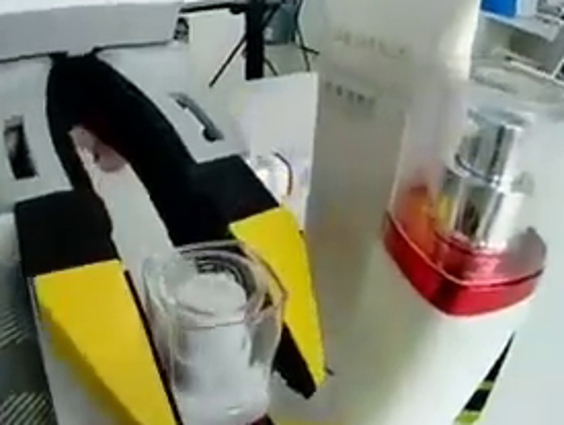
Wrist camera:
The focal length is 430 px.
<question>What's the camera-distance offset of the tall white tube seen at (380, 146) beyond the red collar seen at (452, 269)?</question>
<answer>around 1.3 inches</answer>
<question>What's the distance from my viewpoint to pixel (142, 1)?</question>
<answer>around 5.0 inches</answer>
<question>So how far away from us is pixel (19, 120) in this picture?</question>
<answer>around 4.2 inches</answer>
